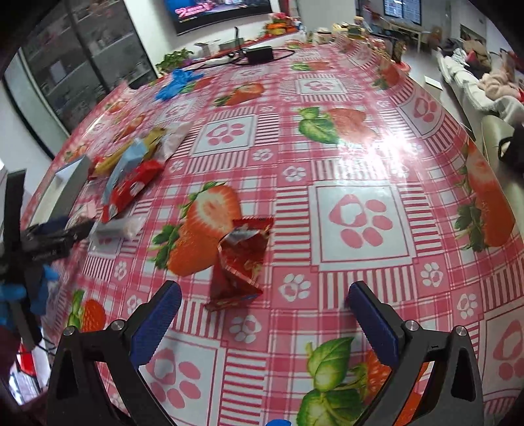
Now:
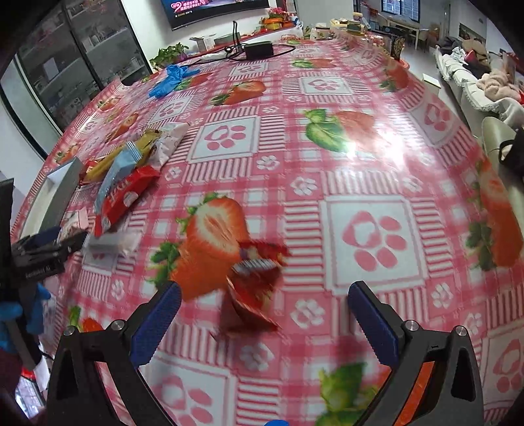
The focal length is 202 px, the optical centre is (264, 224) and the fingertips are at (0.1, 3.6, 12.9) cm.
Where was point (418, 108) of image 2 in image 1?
[408, 103]
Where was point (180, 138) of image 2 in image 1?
[184, 135]
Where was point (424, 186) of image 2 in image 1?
[412, 172]
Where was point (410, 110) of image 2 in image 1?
[400, 105]
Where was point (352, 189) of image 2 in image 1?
[340, 175]
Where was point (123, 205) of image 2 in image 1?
[130, 195]
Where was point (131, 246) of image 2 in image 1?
[135, 228]
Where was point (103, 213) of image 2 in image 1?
[111, 201]
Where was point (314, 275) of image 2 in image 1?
[302, 251]
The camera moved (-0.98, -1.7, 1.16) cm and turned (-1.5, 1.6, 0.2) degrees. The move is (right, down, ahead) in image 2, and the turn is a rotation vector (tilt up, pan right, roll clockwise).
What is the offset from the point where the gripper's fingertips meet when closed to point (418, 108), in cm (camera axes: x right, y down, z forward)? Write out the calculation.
Match in image 1: (408, 103)
Lens distortion: too large to triangulate
Estimated depth ≈ 15.5 cm
Right of the camera ≈ 18.0 cm
Down from the camera ≈ -13.5 cm
From the fingertips = (right, down, depth) - fingertips = (18.0, -13.5, 15.5) - (0.1, 3.6, 12.9) = (17.9, -17.1, 2.6) cm
Between the fingers? no
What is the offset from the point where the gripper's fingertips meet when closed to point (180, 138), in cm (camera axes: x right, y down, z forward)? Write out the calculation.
Match in image 1: (184, 135)
Lens distortion: too large to triangulate
Estimated depth ≈ 20.1 cm
Right of the camera ≈ -9.5 cm
Down from the camera ≈ -9.8 cm
From the fingertips = (right, down, depth) - fingertips = (-9.5, -9.8, 20.1) - (0.1, 3.6, 12.9) = (-9.6, -13.4, 7.2) cm
Between the fingers? no
